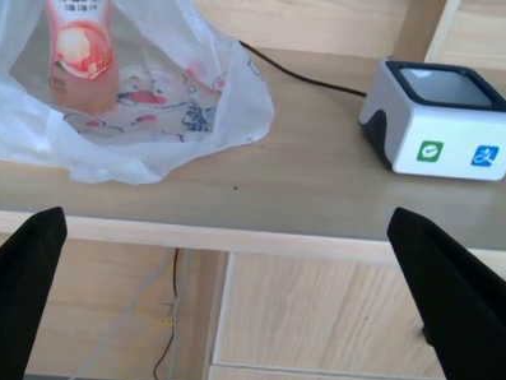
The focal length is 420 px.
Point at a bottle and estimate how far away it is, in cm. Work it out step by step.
Pixel: (82, 58)
Edges: (50, 58), (114, 55)
Size in the image = sqrt((114 - 50)**2 + (58 - 55)**2) = 64 px
Actual size ~ 5.9 cm
Distance from the camera = focal length * actual size / size in the image = 420 * 5.9 / 64 = 38.7 cm
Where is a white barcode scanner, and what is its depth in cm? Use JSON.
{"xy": [442, 126], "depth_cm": 32.8}
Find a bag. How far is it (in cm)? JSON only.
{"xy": [193, 110], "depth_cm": 39.2}
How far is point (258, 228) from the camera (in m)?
0.284
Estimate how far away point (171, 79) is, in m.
0.449
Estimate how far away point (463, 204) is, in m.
0.319
